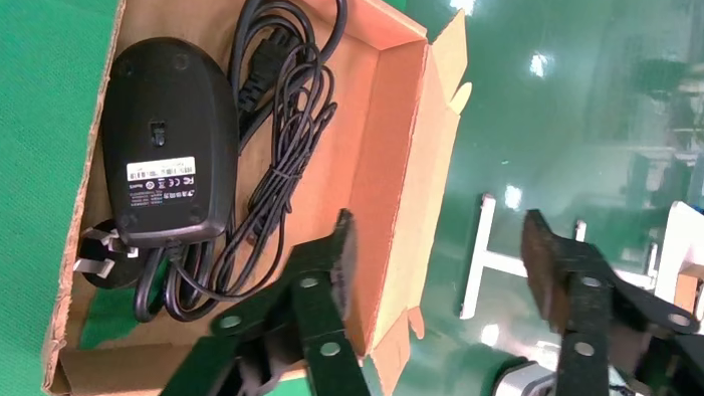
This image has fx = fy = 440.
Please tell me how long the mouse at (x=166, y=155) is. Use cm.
9.7 centimeters.
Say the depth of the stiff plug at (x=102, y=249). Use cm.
21.0 centimeters.
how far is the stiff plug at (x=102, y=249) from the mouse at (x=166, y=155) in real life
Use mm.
58 millimeters.
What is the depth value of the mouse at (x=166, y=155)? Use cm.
19.9 centimeters.
